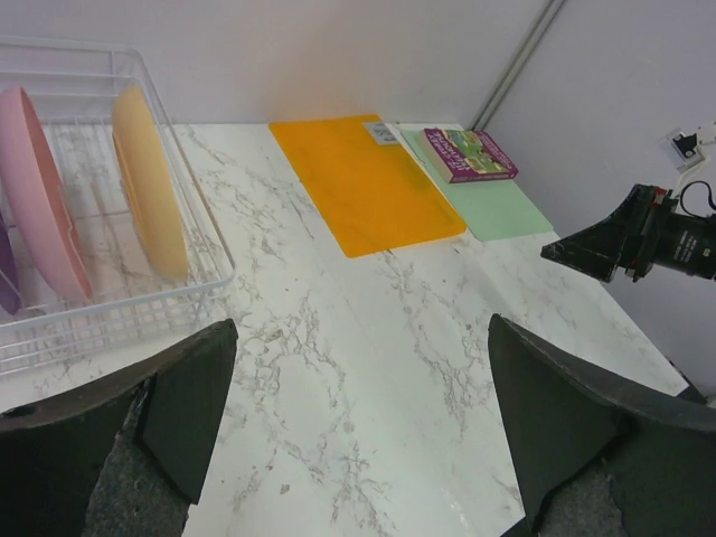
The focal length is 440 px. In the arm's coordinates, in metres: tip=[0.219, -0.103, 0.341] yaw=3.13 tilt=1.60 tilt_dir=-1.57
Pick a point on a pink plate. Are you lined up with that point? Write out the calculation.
Pink plate: pixel (39, 213)
Where the gripper would land if it went straight down: (243, 527)
Offset right in the image ≈ -0.199 m
Offset up in the image ≈ 0.161 m
Image right, in the arm's axes = (cos(yaw), sin(yaw)) = (cos(3.13), sin(3.13)) = (-1.000, 0.012)
Image up, in the arm's axes = (-sin(yaw), cos(yaw)) = (-0.012, -1.000)
Move = offset right × image right + offset up × image up = -0.199 × (-1.000, 0.012) + 0.161 × (-0.012, -1.000) = (0.197, -0.163) m
Goal = tip + move = (0.219, -0.103) + (0.197, -0.163) = (0.416, -0.266) m
Distance to move = √(0.197² + (-0.163)²) = 0.256 m
Lined up (within 0.02 m)? 0.256 ≥ 0.02, so no
